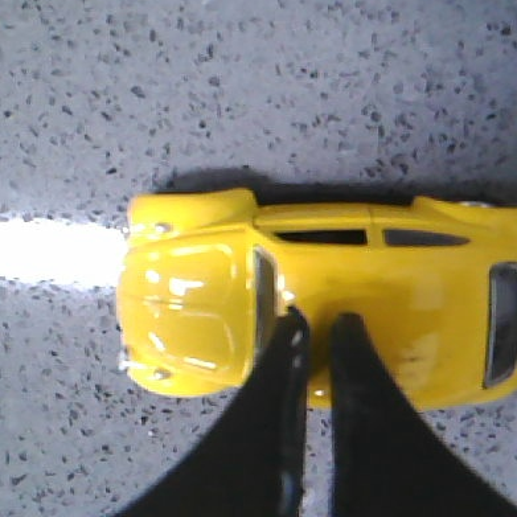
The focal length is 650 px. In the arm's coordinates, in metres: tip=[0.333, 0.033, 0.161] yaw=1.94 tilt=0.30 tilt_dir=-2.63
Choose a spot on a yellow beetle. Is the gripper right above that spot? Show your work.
Yellow beetle: pixel (463, 288)
Spot straight below the gripper: (321, 296)
Error right in the picture ≈ 0.029 m
Error up in the picture ≈ 0.009 m
Picture right, in the arm's axes = (cos(yaw), sin(yaw)) = (cos(1.94), sin(1.94)) = (-0.361, 0.933)
Picture up, in the arm's axes = (-sin(yaw), cos(yaw)) = (-0.933, -0.361)
Move = error right × picture right + error up × picture up = 0.029 × (-0.361, 0.933) + 0.009 × (-0.933, -0.361) = (-0.019, 0.024) m
Goal = tip + move = (0.333, 0.033) + (-0.019, 0.024) = (0.314, 0.057) m
Distance to move = √((-0.019)² + 0.024²) = 0.031 m
Lined up (within 0.02 m)? 0.031 ≥ 0.02, so no
